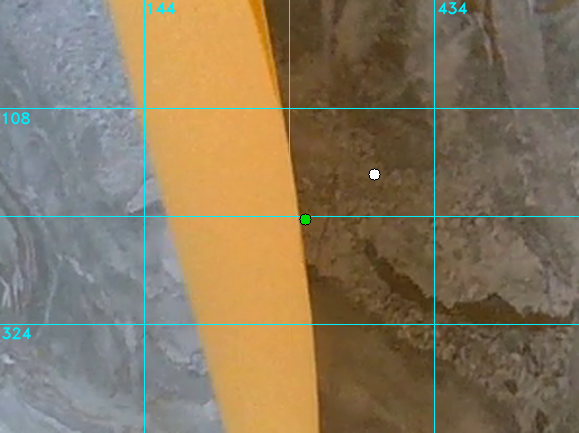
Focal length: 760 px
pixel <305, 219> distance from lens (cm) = 14.7
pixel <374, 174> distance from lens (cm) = 13.3
